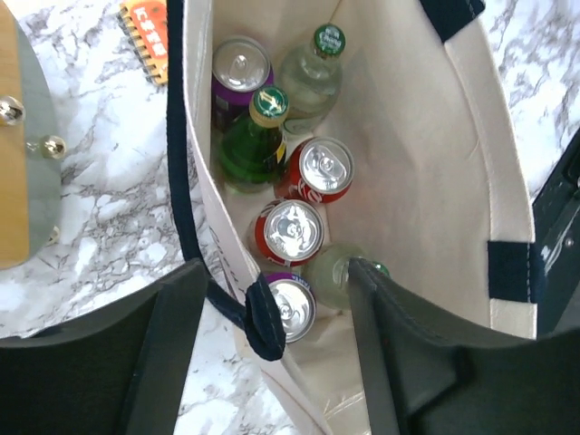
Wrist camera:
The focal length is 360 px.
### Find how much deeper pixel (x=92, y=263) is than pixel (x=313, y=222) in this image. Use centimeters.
6.3 centimetres

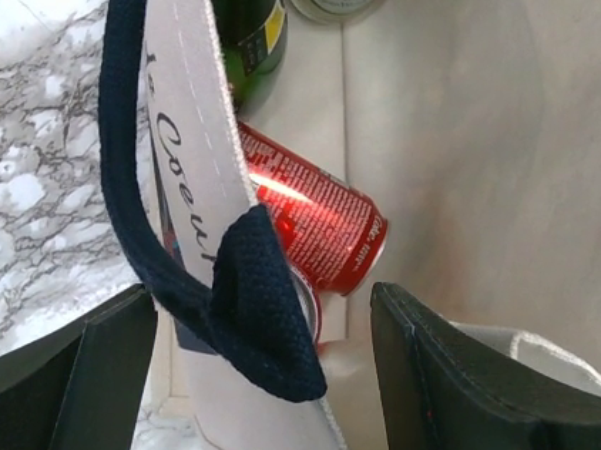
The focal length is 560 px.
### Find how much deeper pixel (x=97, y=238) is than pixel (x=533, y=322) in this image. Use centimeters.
10.7 centimetres

